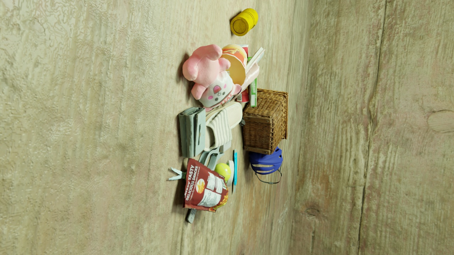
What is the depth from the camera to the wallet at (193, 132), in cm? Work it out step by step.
Opposite edges: (191, 107), (191, 157)
True span across the line of sight ≈ 14.0 cm
Span in the image = 157 - 107 = 50 px
Focal length ≈ 330 px
Distance from the camera = focal length × true span / span in the image = 330 × 14.0 / 50 = 92.4 cm
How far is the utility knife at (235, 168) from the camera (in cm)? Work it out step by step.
Opposite edges: (235, 149), (234, 191)
True span across the line of sight ≈ 17.0 cm
Span in the image = √((235 - 234)² + (191 - 149)²) = 42 px
Distance from the camera = focal length × true span / span in the image = 330 × 17.0 / 42 = 133.6 cm
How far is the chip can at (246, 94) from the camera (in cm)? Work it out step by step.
Opposite edges: (243, 44), (242, 102)
True span across the line of sight ≈ 22.1 cm
Span in the image = √((243 - 242)² + (102 - 44)²) = 58 px
Distance from the camera = focal length × true span / span in the image = 330 × 22.1 / 58 = 125.7 cm
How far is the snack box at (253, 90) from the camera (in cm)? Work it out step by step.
Opposite edges: (254, 79), (254, 107)
True span across the line of sight ≈ 11.1 cm
Span in the image = 107 - 79 = 28 px
Distance from the camera = focal length × true span / span in the image = 330 × 11.1 / 28 = 130.8 cm
